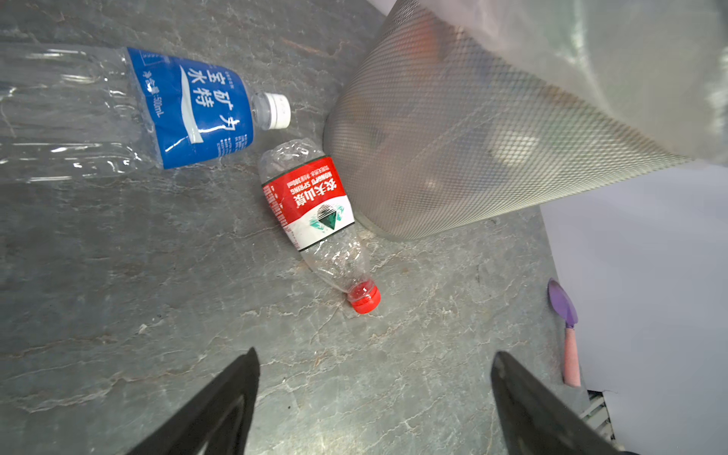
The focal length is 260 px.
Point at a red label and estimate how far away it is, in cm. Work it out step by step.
Pixel: (309, 185)
Opposite edges: (271, 207), (337, 173)
Size in pixels = √((337 - 271)² + (207 - 173)²) = 74 px
True size ≈ 6.7 cm
Distance = focal length × true size / size in pixels = 260 × 6.7 / 74 = 23.5 cm
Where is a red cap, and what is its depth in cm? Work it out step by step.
Pixel: (365, 297)
Opposite edges: (352, 305), (378, 289)
Size in pixels = √((378 - 352)² + (305 - 289)²) = 31 px
True size ≈ 3.0 cm
Distance = focal length × true size / size in pixels = 260 × 3.0 / 31 = 25.2 cm
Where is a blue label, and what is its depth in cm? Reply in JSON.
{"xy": [195, 95], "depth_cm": 19.1}
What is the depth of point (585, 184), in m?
0.181
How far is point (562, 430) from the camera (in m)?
0.061
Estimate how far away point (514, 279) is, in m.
0.502
